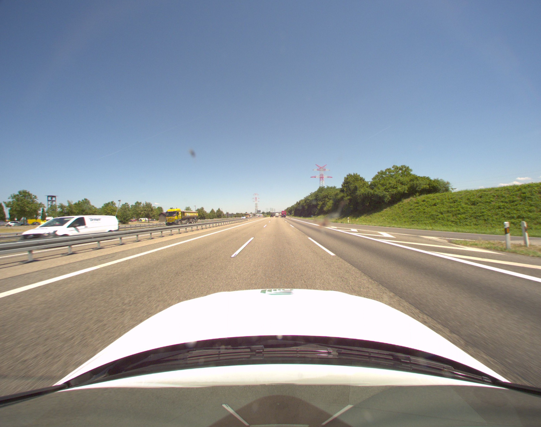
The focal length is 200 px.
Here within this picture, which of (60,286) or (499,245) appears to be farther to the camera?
(499,245)

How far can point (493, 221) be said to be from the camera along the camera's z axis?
17.8 m

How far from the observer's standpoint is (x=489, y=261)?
6396 millimetres

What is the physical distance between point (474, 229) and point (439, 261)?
16059 millimetres

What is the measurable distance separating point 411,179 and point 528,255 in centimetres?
3023

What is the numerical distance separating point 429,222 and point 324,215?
41.1 metres

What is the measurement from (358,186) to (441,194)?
14874 mm

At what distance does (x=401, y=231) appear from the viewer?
59.7 ft

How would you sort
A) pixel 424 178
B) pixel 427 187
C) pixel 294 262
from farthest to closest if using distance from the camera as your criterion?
1. pixel 424 178
2. pixel 427 187
3. pixel 294 262

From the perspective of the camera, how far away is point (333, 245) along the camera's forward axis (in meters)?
9.99

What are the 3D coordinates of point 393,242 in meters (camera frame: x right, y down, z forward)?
(6.34, 1.59, 10.72)

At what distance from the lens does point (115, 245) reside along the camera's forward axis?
10834mm

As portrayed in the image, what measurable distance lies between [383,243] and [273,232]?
29.7 feet

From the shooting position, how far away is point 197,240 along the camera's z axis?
12.5 m

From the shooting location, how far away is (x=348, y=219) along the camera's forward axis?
40908mm

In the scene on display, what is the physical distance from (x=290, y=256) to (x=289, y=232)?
9832 millimetres

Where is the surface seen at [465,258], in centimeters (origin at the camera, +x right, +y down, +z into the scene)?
(649, 153, 685)

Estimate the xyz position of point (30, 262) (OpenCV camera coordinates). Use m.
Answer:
(-8.31, 1.70, 6.90)

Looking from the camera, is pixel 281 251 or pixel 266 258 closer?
pixel 266 258

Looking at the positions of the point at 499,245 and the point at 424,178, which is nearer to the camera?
the point at 499,245

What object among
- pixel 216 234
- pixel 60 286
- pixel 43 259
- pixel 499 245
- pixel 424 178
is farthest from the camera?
pixel 424 178

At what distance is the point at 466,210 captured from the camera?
68.9 feet

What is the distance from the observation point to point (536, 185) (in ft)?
62.1
